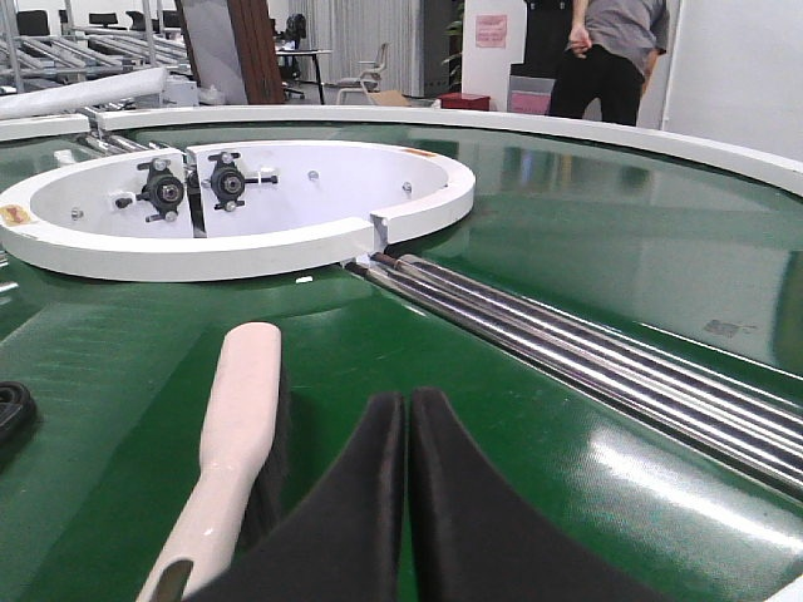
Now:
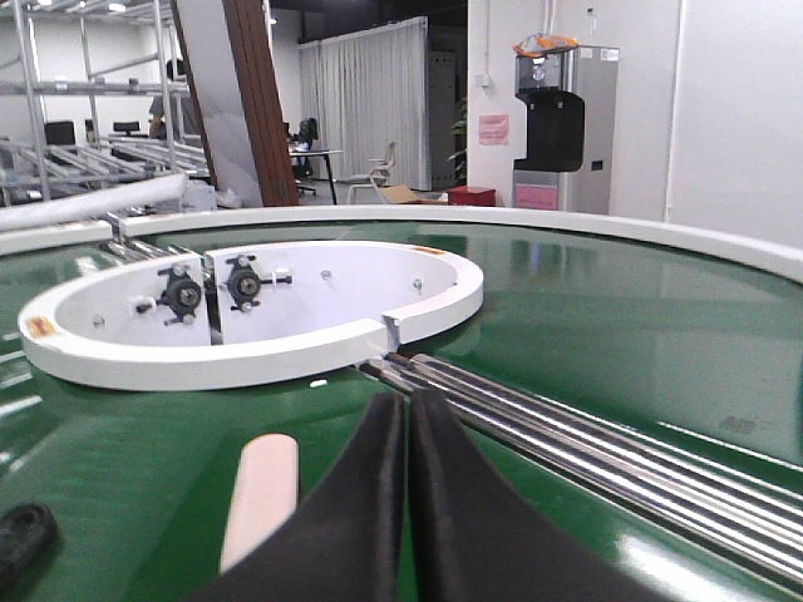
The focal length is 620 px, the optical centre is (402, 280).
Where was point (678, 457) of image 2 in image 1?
[659, 356]
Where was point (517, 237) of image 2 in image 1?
[510, 143]
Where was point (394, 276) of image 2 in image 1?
[383, 178]
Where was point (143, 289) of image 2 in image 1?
[123, 182]
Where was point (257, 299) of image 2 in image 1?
[242, 198]
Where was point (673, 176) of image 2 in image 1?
[673, 87]
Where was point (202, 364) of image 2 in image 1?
[184, 256]
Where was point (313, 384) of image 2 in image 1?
[298, 280]
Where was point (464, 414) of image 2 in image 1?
[449, 312]
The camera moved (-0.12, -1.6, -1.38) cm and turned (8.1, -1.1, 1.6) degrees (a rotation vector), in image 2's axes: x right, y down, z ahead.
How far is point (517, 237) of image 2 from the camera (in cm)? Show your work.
Match in image 1: (510, 143)
Lens distortion: small
With the camera's turn undone = (510, 143) rotated by (-8.1, 1.1, -1.6) degrees = (517, 229)
Shift in y = 229 − 237 = -8 px, too small to triangulate
Depth by eye ≈ 141.8 cm
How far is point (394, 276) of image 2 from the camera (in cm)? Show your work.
Match in image 1: (383, 178)
Lens distortion: small
With the camera's turn undone = (383, 178) rotated by (-8.1, 1.1, -1.6) degrees = (394, 267)
Shift in y = 267 − 276 = -9 px, too small to triangulate
Depth by eye ≈ 113.0 cm
